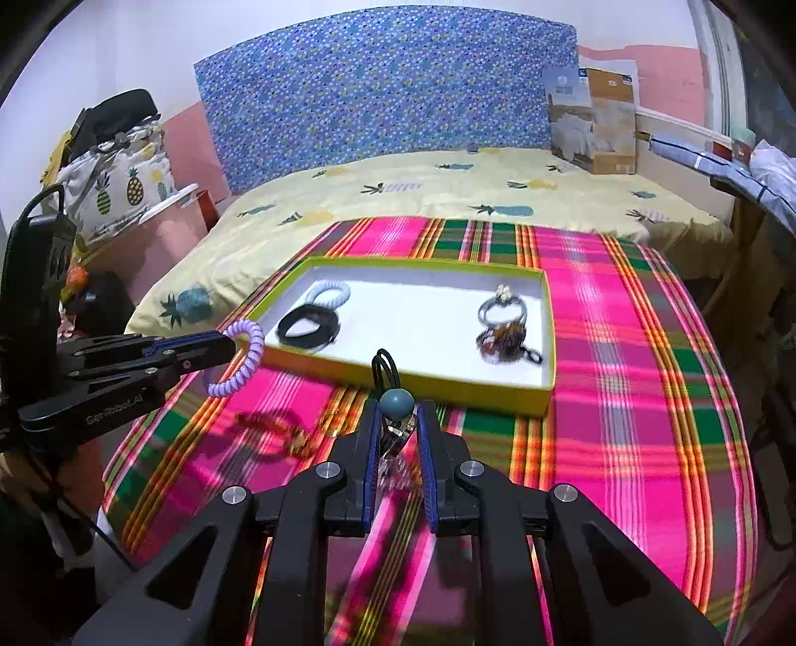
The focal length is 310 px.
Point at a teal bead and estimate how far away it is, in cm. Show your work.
Location: (396, 404)
Edges: (378, 405), (414, 405)
Apparent span = 414 − 378 = 36 px
Actual span ≈ 1.3 cm
Depth = focal length × actual span / apparent span = 310 × 1.3 / 36 = 11.2 cm
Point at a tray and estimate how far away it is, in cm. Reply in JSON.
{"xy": [416, 310], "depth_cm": 30.6}
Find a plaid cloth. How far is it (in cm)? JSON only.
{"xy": [642, 422], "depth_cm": 17.3}
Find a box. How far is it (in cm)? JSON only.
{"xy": [590, 104], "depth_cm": 80.9}
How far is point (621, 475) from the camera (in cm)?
14.9
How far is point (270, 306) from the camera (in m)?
0.32
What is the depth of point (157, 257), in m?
0.82
